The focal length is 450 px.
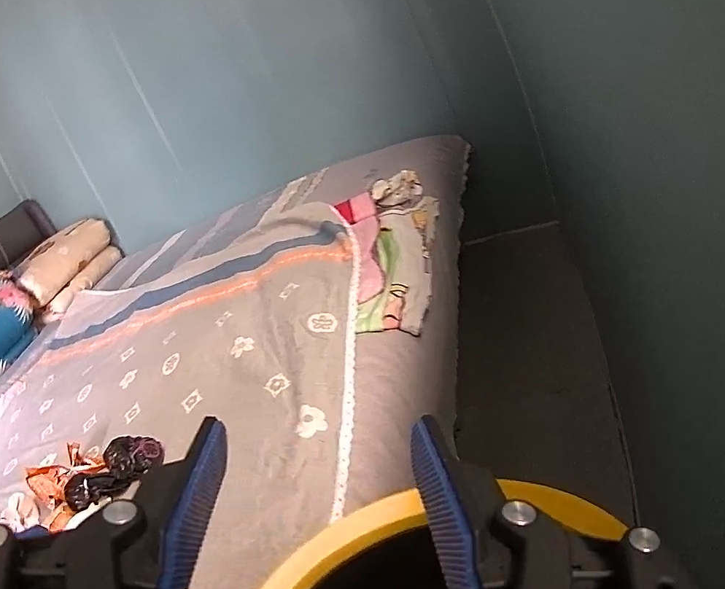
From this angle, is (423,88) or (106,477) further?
(423,88)

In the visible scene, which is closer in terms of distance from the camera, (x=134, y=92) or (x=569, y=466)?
(x=569, y=466)

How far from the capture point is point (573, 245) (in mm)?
1356

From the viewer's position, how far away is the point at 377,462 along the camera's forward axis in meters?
0.451

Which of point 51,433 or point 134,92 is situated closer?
point 51,433

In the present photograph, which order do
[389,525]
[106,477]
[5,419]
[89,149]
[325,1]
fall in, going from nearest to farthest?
[389,525] → [106,477] → [5,419] → [325,1] → [89,149]

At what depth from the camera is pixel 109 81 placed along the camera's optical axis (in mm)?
1697

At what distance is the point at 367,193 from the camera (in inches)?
38.27

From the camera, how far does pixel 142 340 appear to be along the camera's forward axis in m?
0.905

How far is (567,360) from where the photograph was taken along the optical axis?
1057 millimetres

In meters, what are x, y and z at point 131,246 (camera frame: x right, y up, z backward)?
(-1.246, 0.275, -2.200)

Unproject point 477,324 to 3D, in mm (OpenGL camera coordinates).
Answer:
(353, -88, -1345)

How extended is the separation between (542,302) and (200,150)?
1515 millimetres

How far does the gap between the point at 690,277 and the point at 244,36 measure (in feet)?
5.584

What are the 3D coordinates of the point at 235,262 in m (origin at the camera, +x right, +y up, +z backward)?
(-0.288, 0.075, -0.991)

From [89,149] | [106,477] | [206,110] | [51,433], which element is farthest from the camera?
[89,149]

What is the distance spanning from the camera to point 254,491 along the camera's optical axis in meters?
0.428

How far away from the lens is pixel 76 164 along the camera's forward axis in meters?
1.987

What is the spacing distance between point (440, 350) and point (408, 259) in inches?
7.44

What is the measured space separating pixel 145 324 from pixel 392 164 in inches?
34.92

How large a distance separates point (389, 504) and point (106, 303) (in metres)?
1.243

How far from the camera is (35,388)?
0.938m

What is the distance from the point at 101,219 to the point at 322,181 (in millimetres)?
1401
